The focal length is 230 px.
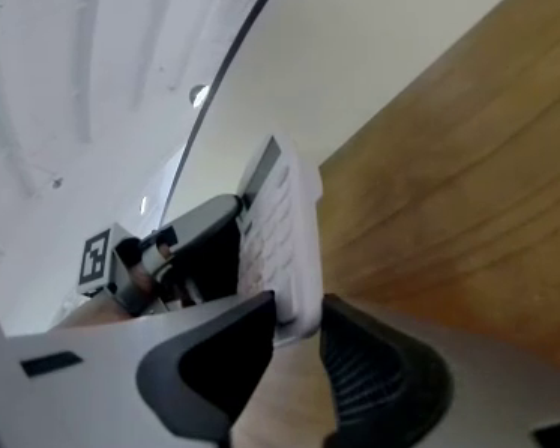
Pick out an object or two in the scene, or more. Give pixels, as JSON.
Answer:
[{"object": "calculator", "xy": [286, 214]}]

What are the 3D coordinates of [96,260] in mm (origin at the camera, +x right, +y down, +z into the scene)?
(-178, 42, 195)

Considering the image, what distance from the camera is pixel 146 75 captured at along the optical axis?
3.389 meters

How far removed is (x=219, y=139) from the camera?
453 mm

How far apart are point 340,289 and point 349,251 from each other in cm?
4.3

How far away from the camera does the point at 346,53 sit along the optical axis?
0.876ft

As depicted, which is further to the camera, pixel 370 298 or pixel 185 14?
pixel 185 14

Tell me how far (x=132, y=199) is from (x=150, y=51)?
308.1 cm

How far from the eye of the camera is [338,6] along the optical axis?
0.216 m

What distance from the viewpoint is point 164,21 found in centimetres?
271.2

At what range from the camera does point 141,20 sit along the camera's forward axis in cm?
238.0

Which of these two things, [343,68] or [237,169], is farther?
[237,169]

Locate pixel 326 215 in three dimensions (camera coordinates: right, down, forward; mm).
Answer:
(69, -11, 335)

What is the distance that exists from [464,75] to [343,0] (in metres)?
0.193

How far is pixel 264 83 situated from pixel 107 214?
5279mm

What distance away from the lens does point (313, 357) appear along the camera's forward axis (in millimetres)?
222

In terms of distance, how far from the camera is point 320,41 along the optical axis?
262 mm

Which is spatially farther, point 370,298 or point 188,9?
point 188,9
